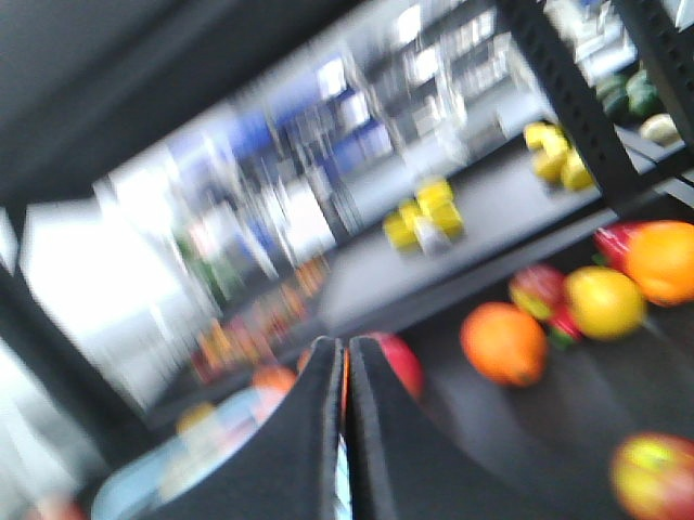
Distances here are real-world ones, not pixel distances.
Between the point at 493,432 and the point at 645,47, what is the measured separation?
0.54 metres

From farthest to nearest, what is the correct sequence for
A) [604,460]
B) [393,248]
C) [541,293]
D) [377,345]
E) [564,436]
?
[393,248], [541,293], [564,436], [604,460], [377,345]

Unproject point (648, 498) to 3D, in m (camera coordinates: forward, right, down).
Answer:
(0.379, 0.209, 0.176)

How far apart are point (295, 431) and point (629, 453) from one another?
16.50 inches

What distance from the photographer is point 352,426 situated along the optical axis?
100 millimetres

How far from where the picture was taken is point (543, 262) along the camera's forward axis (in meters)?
0.79

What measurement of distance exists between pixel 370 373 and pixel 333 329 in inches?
37.49

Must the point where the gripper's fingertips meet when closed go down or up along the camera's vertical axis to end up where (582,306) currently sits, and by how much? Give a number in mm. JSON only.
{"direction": "down", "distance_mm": 41}

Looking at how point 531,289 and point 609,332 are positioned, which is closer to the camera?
point 609,332

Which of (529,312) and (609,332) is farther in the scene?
(529,312)

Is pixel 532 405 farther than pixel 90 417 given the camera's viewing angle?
No

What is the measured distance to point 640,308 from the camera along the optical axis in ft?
2.07

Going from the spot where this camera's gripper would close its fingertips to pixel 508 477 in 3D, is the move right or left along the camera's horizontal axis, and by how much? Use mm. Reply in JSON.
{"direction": "right", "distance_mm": 164}

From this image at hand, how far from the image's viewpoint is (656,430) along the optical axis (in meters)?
0.51

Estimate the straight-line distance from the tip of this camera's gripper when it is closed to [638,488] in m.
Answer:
0.37

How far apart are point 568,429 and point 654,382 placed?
99 millimetres

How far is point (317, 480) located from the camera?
0.07 meters

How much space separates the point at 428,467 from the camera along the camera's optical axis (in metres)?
0.07

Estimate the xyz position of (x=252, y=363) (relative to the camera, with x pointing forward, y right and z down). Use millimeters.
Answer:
(1070, -190, 233)

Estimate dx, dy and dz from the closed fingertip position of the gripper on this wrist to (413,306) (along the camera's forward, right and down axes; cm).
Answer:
(75.2, 10.5, 6.8)

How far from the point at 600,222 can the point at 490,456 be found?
37.4 cm

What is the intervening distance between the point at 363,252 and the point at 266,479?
58.21 inches

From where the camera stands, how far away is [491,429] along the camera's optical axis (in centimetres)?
63.5

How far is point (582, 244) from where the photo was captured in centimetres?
77.6

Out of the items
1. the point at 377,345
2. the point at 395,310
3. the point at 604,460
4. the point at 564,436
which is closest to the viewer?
the point at 377,345

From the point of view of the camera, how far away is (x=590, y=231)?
2.533ft

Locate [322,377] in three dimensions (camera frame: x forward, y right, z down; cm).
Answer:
(9.6, -0.5, 2.4)
